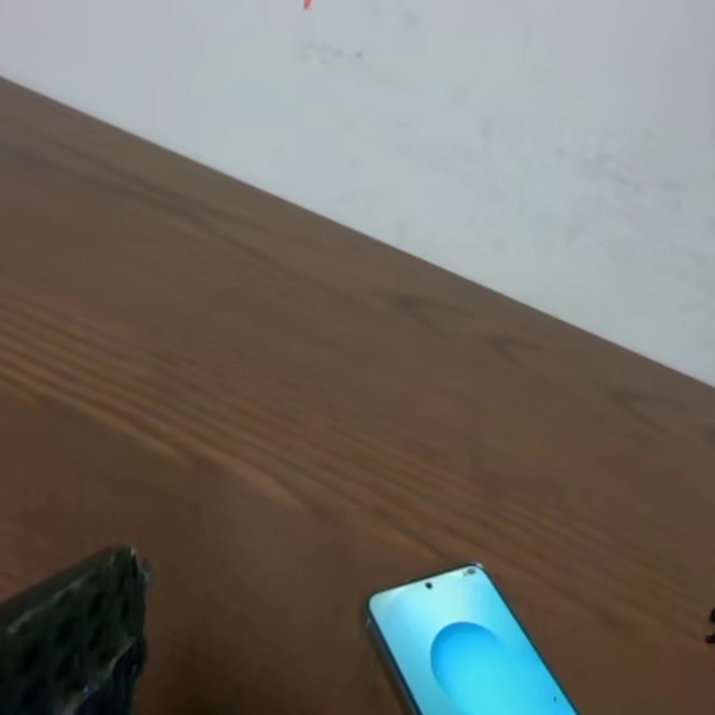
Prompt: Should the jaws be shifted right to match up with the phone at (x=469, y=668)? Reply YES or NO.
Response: YES

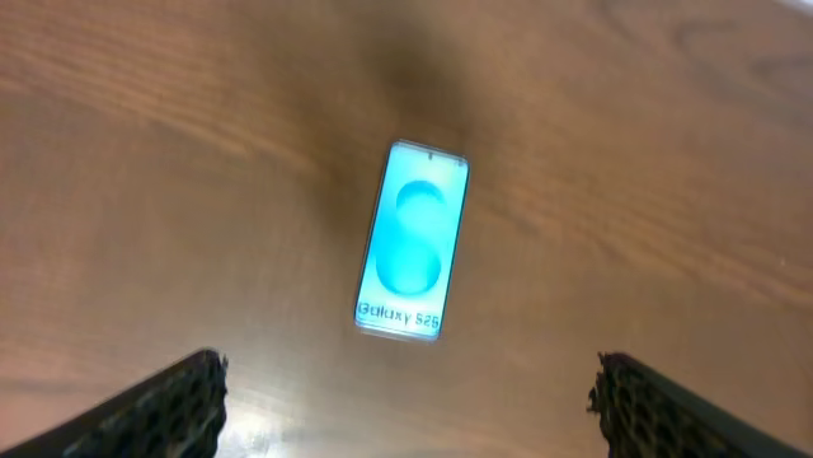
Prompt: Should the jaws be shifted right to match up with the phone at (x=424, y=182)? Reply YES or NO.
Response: YES

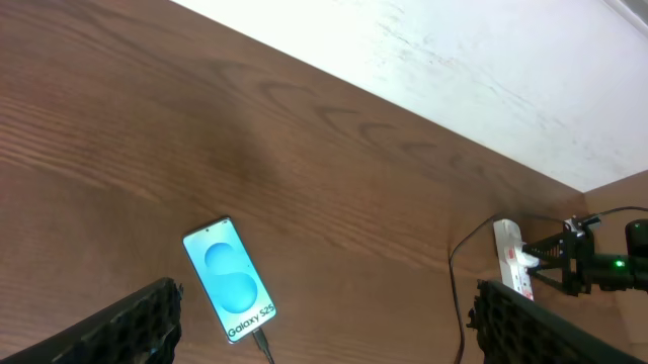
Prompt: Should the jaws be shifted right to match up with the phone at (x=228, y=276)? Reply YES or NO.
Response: NO

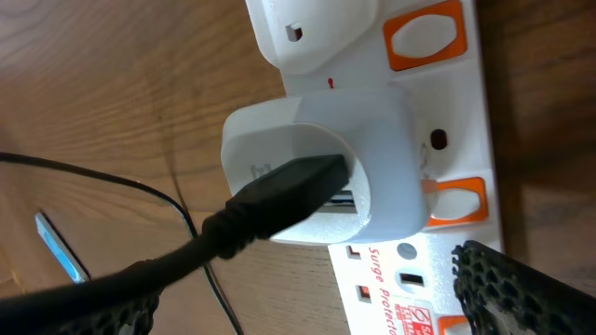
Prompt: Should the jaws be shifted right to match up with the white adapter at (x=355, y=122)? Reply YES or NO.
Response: YES

